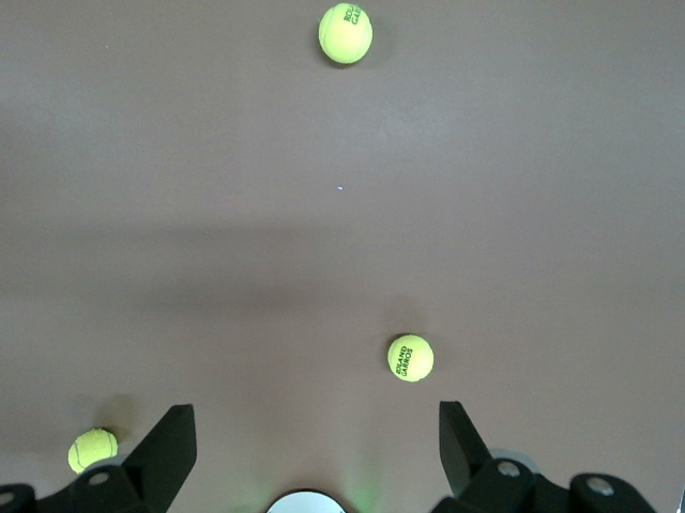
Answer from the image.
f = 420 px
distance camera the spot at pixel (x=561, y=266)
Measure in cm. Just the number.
63.9
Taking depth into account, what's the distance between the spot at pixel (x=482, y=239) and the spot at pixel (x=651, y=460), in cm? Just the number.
51.6
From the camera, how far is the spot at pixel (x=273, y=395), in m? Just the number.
0.675
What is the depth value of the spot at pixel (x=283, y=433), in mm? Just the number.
691
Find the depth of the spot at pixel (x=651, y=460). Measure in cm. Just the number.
72.3
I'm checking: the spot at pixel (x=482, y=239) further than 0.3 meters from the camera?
Yes
